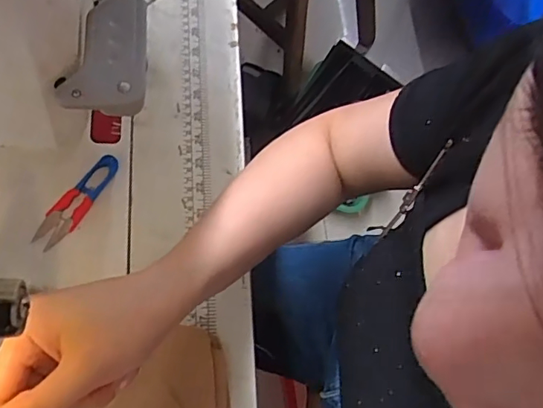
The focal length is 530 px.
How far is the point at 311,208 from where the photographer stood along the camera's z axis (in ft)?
1.387

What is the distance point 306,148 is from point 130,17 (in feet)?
0.613

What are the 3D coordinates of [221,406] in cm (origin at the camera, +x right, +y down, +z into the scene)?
(-4.2, 16.8, 44.1)

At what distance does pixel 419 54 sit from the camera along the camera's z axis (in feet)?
5.295

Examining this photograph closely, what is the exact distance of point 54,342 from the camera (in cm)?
27.9

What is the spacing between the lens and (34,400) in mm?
265

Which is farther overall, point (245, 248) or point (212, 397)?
point (212, 397)

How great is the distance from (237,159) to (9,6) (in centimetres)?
24.1

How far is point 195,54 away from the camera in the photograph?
55.8 centimetres

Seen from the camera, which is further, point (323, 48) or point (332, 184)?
point (323, 48)

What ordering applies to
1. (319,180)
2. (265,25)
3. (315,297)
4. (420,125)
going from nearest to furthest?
(420,125) < (319,180) < (315,297) < (265,25)

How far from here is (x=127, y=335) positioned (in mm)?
285

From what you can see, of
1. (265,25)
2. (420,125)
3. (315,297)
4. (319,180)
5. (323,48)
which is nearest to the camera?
(420,125)

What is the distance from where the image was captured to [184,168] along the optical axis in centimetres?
51.6

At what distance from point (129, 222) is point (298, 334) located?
0.246 m

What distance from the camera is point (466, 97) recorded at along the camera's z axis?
0.310 m

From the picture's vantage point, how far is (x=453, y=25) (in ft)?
5.123

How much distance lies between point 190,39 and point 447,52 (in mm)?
1276

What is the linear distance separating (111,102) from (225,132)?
0.440ft

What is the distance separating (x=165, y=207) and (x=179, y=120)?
92mm

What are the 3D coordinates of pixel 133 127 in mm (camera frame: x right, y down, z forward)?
(-135, -75, 520)

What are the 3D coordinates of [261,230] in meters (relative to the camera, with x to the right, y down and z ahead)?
(-0.007, 0.019, 0.379)

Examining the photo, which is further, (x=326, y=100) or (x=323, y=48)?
(x=323, y=48)
